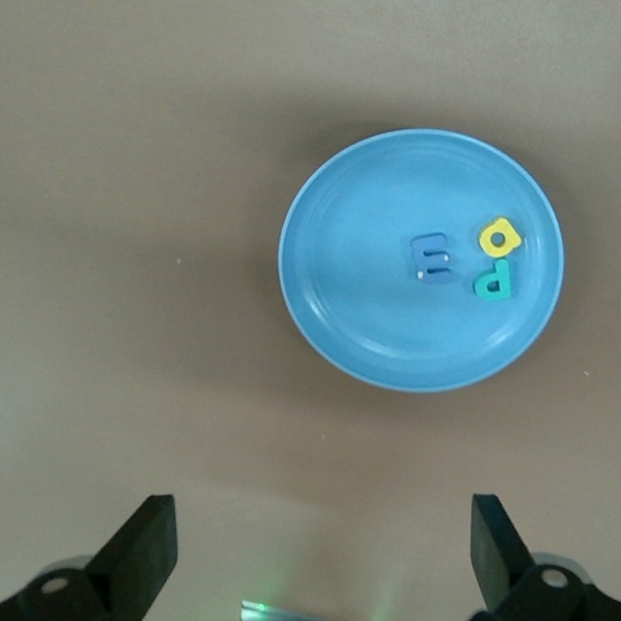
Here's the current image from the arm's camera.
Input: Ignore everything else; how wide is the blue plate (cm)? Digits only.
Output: 19.3
